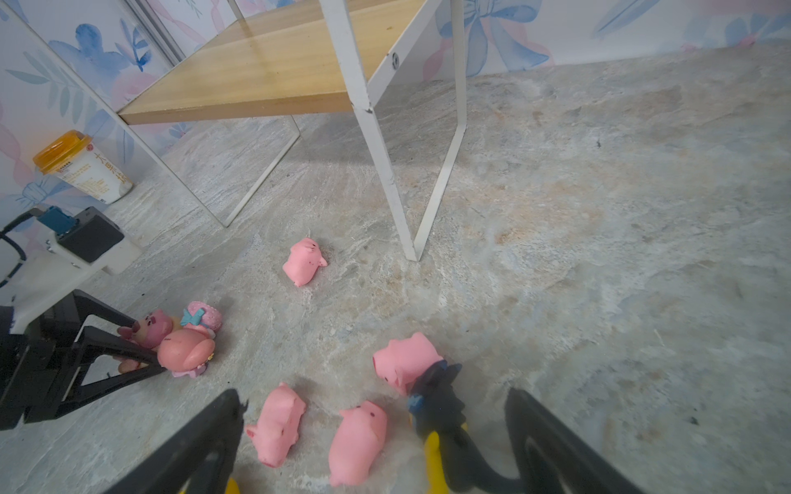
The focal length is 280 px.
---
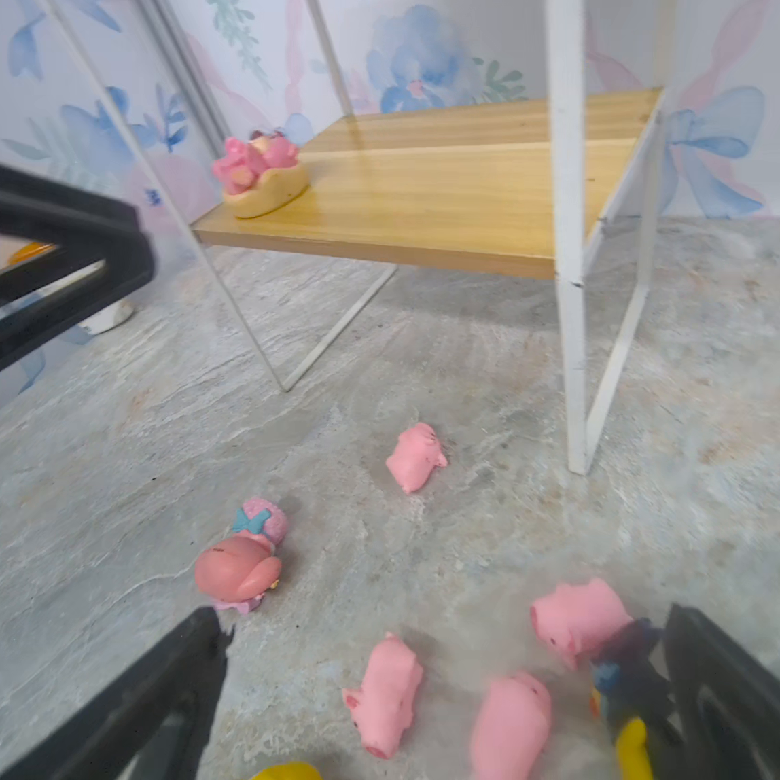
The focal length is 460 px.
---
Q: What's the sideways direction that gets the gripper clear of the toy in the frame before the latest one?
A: Right.
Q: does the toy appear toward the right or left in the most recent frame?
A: Right.
